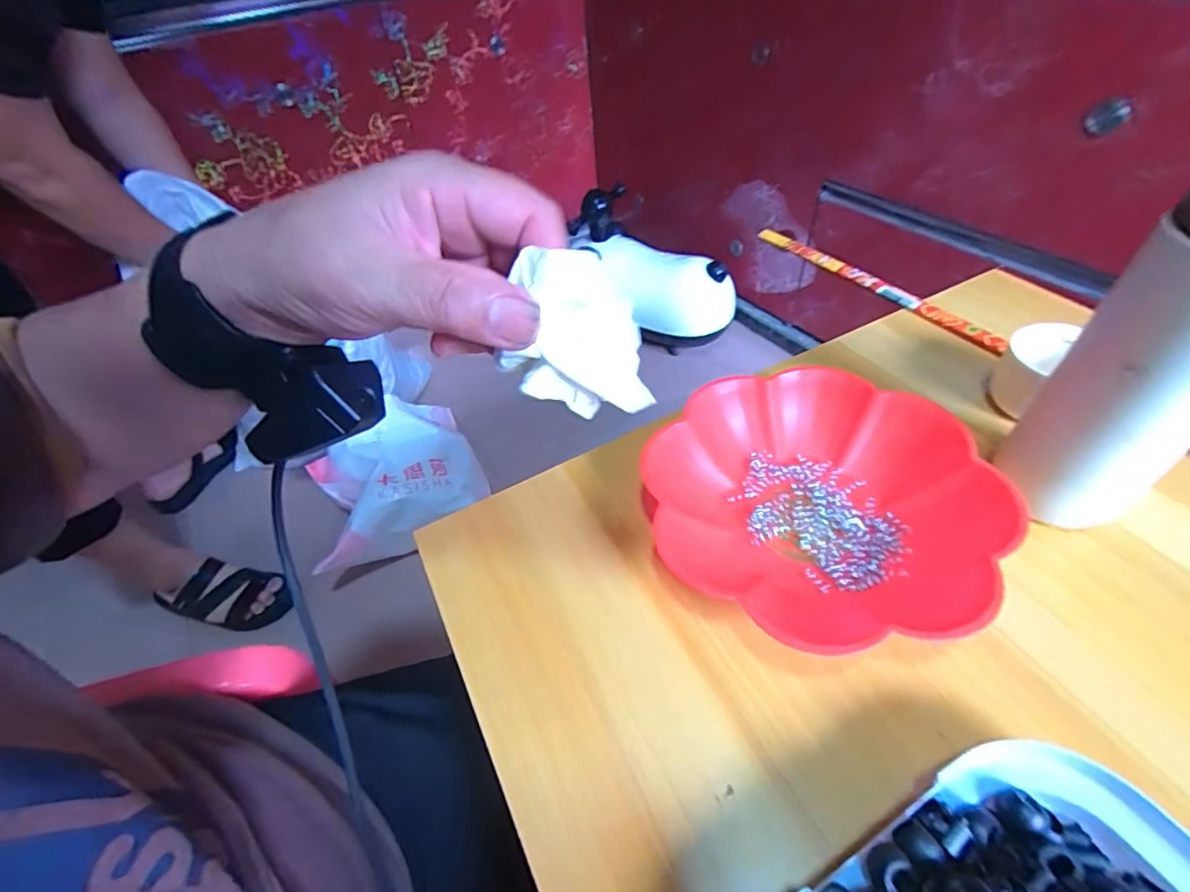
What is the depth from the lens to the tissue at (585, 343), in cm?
19.1
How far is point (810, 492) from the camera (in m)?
0.322
